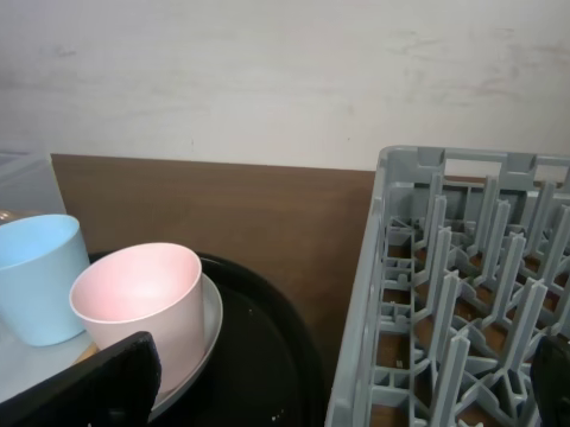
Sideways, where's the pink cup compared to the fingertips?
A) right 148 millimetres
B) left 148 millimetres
B
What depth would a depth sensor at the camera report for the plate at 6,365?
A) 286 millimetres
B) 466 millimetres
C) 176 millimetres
A
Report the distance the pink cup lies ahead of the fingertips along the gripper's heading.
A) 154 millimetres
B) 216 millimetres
A
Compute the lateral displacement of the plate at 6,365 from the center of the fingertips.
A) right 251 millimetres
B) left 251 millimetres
B
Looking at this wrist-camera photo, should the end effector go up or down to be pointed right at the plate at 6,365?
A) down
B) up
A
